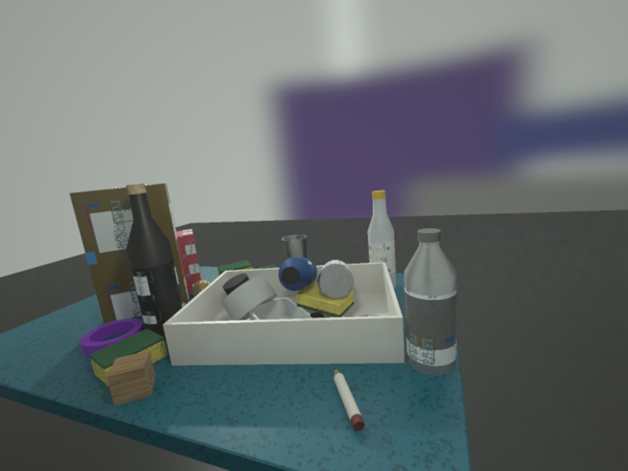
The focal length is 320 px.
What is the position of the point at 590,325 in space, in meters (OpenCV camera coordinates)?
(1.417, 0.460, 1.614)

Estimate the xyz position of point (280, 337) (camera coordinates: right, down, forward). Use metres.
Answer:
(-0.052, 0.159, 0.492)

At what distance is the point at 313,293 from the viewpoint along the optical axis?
1.972 feet

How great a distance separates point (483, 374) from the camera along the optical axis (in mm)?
1343

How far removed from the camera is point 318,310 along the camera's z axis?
1.928ft

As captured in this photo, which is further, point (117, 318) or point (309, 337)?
point (117, 318)

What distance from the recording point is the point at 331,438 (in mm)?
359

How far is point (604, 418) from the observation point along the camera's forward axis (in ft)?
3.522

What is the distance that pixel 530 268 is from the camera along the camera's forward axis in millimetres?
2433

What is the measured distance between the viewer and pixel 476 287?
2182 millimetres

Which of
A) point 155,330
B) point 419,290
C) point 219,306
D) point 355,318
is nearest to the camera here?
point 419,290

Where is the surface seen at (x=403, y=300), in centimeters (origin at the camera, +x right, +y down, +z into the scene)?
(19.3, 14.1, 68.4)

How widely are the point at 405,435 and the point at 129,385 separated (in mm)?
377

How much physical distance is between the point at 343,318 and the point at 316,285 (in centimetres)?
16.8

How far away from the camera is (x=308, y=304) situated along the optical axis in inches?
23.47

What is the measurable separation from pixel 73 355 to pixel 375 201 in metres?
0.676

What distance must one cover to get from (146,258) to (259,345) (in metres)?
0.265

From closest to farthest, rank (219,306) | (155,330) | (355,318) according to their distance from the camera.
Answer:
(355,318) → (155,330) → (219,306)

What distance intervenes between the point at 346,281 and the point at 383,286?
0.182 m

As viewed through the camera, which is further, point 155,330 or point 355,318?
point 155,330

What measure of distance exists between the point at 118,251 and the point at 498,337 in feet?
5.560

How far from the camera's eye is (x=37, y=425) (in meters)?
1.304
